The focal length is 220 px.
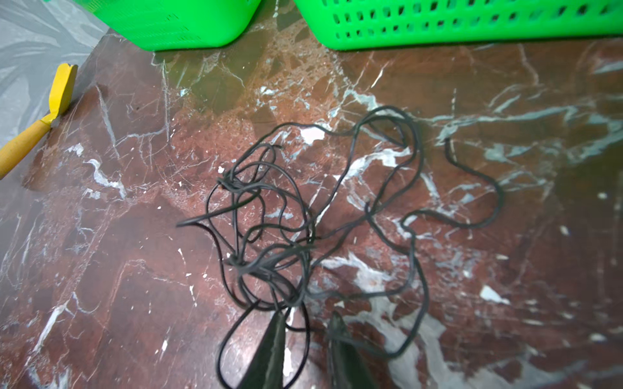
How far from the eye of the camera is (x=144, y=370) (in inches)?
5.36

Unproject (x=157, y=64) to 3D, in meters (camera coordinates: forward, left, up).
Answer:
(0.286, 0.191, 0.161)

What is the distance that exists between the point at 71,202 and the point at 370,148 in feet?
1.07

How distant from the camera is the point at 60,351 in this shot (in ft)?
0.56

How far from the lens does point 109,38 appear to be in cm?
40.9

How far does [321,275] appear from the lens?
0.11m

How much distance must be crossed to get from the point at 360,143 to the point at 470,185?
0.06m

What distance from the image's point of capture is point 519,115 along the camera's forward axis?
10.4 centimetres

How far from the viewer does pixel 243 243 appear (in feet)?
0.46

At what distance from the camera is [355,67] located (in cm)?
15.4

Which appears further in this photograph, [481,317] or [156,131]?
[156,131]

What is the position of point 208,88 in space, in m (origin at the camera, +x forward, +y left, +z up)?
(0.219, 0.095, 0.101)

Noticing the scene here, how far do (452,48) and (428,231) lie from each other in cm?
10.5

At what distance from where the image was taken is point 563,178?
9.1 centimetres

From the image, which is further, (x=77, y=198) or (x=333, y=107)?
(x=77, y=198)

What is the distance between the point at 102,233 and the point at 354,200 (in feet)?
0.76

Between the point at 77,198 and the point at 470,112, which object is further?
the point at 77,198

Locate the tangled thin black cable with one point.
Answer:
(303, 215)
